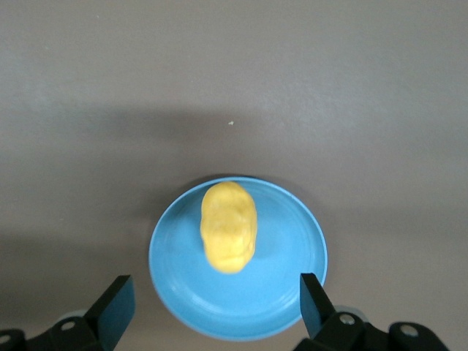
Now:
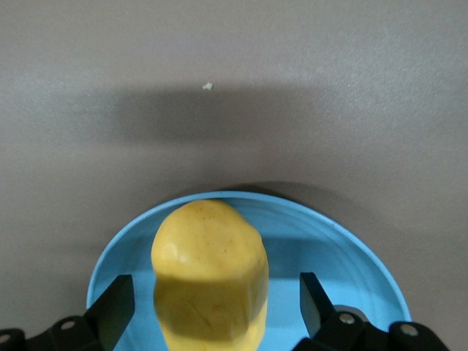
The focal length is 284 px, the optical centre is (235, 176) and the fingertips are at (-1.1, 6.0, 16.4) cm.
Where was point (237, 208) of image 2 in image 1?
[242, 187]
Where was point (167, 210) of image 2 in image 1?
[206, 187]
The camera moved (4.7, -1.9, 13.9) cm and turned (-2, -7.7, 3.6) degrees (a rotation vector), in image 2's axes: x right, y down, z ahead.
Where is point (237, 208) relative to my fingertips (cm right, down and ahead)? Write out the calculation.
In image 1: (242, 187)
Lens distortion: small
Without the rotation = (242, 187) rotated by (2, 7.7, -3.6) degrees = (281, 175)
Shift in x = 281 - 237 = 44 px
Pixels from centre = 281 - 235 = 46 px
Depth = (focal length * move right - pixels from centre * move ahead) / shift = (284 * 4.7 - 46 * 13.9) / 44 = (1334.8 - 639.4) / 44 = 695.4 / 44 = 15.8 cm
Right of the camera = (x - centre x) * depth / focal length = (237 - 235) * 15.8 / 284 = 0.1 cm
Down from the camera = (y - centre y) * depth / focal length = (208 - 176) * 15.8 / 284 = 1.8 cm
From the fingertips = (right, down, depth) - fingertips = (0.1, 1.8, 15.8) - (-1.1, 6.0, 16.4) = (1.2, -4.2, -0.6) cm
Between the fingers? no
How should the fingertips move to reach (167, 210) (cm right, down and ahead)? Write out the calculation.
In image 1: (206, 187)
Lens distortion: small
Without the rotation = (206, 187) rotated by (2, 7.7, -3.6) degrees = (245, 178)
Shift in x = 245 - 167 = 78 px
Pixels from centre = 245 - 235 = 10 px
Depth = (focal length * move right - pixels from centre * move ahead) / shift = (284 * 4.7 - 10 * 13.9) / 78 = (1334.8 - 139) / 78 = 1195.8 / 78 = 15.3 cm
Right of the camera = (x - centre x) * depth / focal length = (167 - 235) * 15.3 / 284 = -3.7 cm
Down from the camera = (y - centre y) * depth / focal length = (210 - 176) * 15.3 / 284 = 1.8 cm
From the fingertips = (right, down, depth) - fingertips = (-3.7, 1.8, 15.3) - (-1.1, 6.0, 16.4) = (-2.6, -4.2, -1.1) cm
Between the fingers? no
